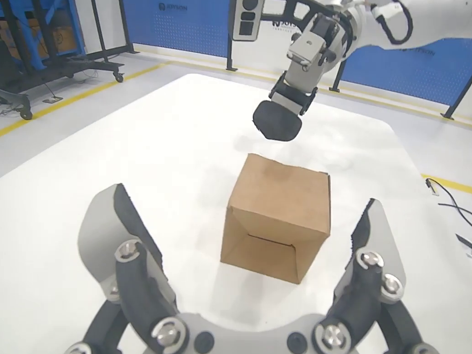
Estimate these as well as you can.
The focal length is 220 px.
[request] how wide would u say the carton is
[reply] ~7.8 cm
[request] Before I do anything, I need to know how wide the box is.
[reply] ~7.8 cm
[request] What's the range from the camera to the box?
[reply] ~16.3 cm
